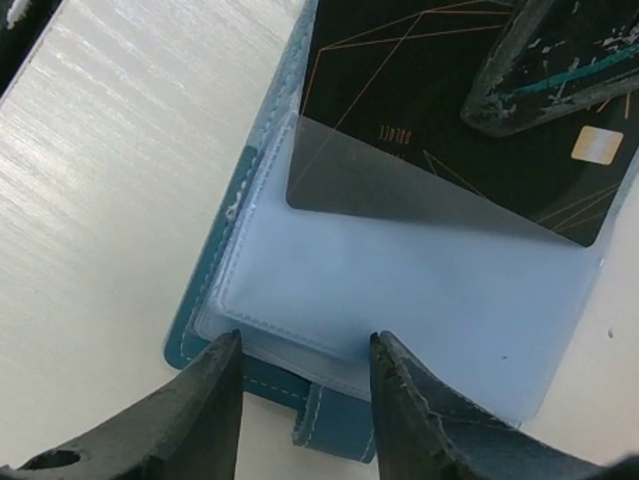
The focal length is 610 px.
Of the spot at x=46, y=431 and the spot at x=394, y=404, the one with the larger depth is the spot at x=46, y=431.
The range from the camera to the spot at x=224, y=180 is 147 mm.
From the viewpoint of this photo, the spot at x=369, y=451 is 157 mm away.
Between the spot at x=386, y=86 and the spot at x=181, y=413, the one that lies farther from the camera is the spot at x=386, y=86.
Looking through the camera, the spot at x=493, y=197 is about 153 mm away.
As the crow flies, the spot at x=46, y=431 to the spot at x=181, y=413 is 76 mm.
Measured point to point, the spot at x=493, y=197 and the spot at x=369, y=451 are 73 mm apart.
